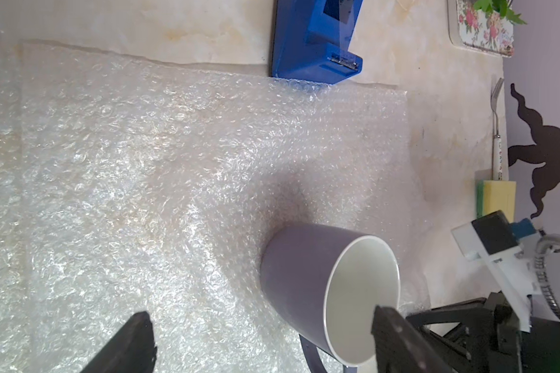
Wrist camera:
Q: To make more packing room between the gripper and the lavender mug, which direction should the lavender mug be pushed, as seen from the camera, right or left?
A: right
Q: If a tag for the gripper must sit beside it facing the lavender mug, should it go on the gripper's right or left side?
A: right
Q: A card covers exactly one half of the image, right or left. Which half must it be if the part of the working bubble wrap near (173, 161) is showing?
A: right
